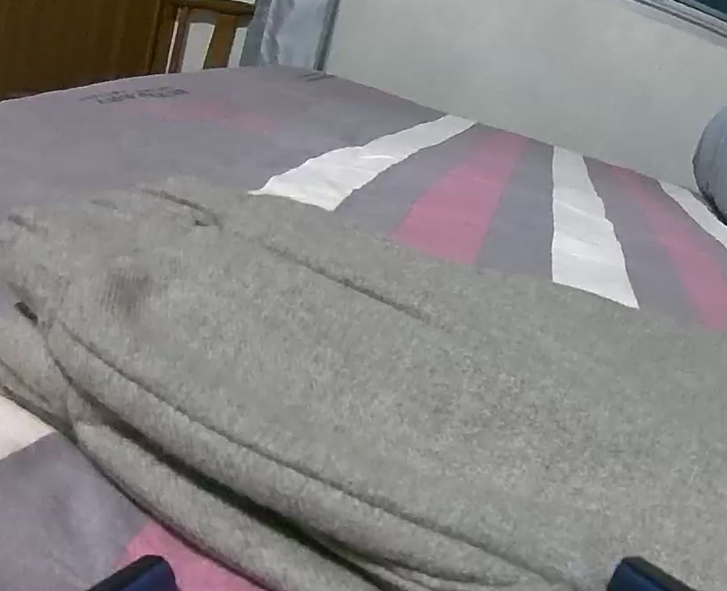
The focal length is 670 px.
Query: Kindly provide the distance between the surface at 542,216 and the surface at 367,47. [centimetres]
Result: about 121.1 cm
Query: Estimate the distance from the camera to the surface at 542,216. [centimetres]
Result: about 50.4 cm
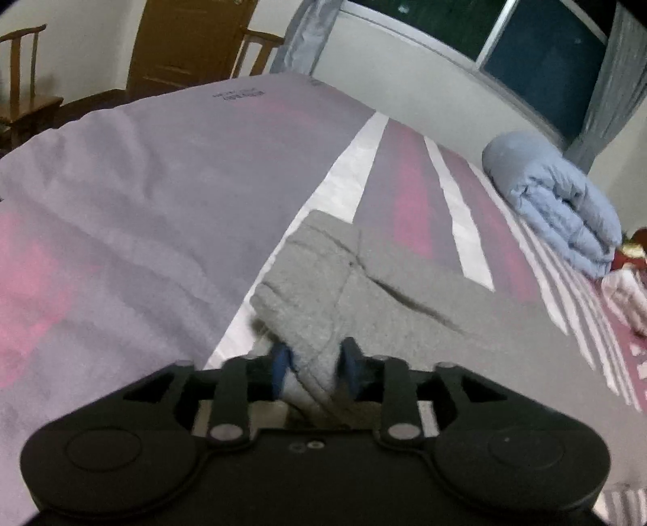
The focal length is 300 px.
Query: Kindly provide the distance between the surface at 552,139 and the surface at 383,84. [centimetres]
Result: about 103.8 cm
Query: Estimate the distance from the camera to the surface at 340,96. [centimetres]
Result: about 85.5 cm
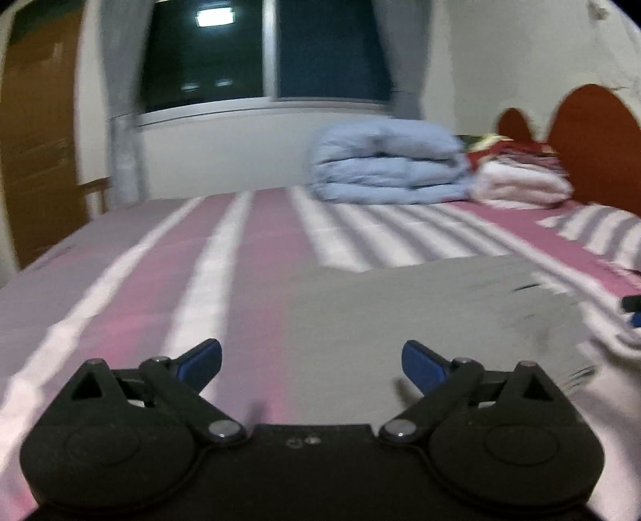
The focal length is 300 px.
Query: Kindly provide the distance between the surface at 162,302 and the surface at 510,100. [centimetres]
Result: about 170.4 cm
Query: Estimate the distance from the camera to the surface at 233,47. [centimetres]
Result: about 127.9 cm
